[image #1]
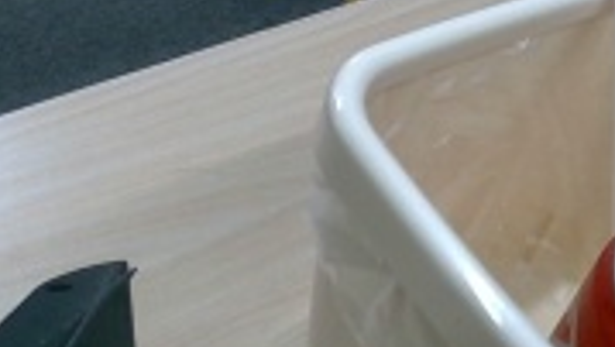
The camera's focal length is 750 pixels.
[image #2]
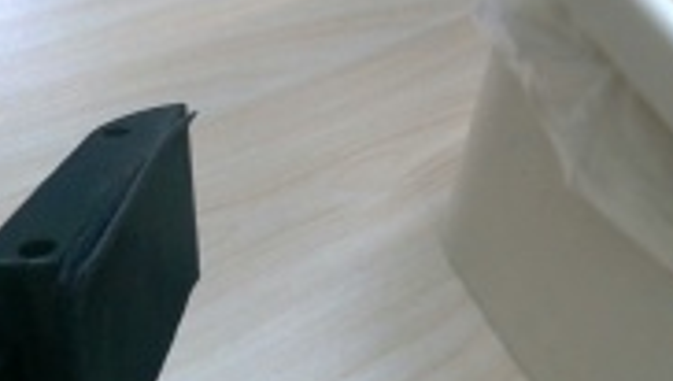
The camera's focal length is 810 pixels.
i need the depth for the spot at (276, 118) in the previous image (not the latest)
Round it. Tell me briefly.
The spot at (276, 118) in the previous image (not the latest) sits about 40 cm away.
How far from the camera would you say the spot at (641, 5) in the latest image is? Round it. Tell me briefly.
I'd estimate 15 cm.
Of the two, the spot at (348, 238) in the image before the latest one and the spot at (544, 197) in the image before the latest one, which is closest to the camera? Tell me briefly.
The spot at (348, 238) in the image before the latest one is nearer the lens.
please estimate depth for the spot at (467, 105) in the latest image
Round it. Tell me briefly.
It's about 33 cm away.
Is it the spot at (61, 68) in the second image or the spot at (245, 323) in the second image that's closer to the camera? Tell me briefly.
It's the spot at (245, 323) in the second image.
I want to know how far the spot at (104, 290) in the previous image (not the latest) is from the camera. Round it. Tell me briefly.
About 9 cm.
